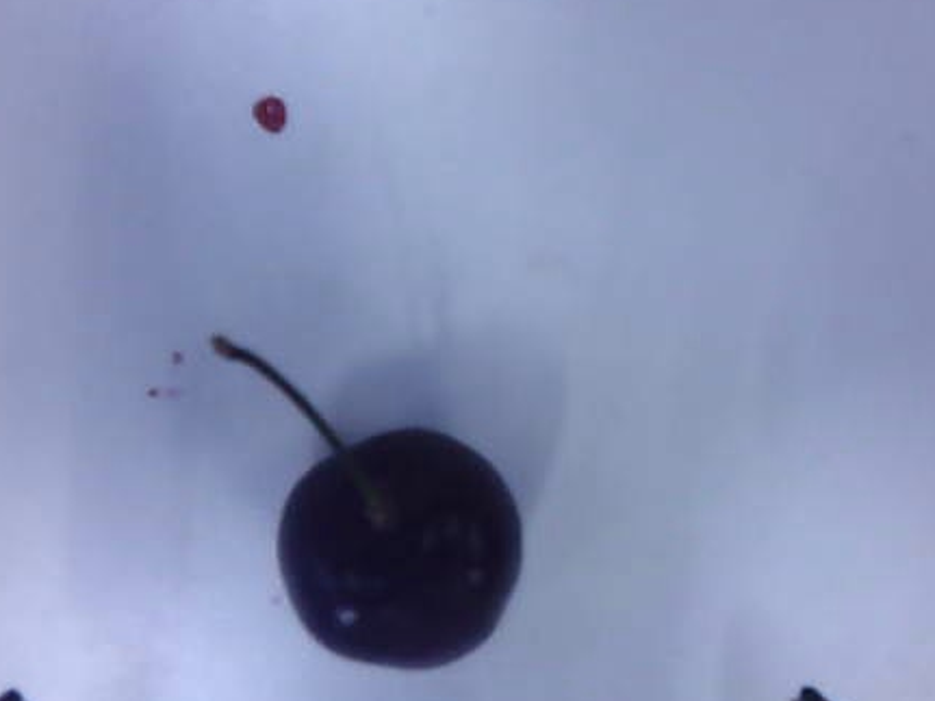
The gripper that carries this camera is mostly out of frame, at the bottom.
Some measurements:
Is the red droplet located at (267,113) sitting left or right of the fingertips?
Left.

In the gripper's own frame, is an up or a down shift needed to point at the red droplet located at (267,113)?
Up.

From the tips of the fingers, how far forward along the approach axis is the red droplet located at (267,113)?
6.2cm.

